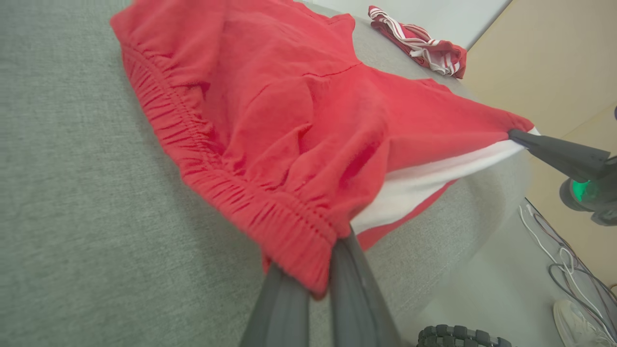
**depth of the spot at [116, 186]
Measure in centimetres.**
11.5 cm

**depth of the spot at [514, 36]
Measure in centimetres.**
96.4 cm

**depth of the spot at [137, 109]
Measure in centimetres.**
14.0 cm

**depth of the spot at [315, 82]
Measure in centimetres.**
17.3 cm

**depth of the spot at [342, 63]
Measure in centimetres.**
22.3 cm

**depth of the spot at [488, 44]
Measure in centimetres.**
104.2 cm

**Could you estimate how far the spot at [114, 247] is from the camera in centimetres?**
10.4 cm

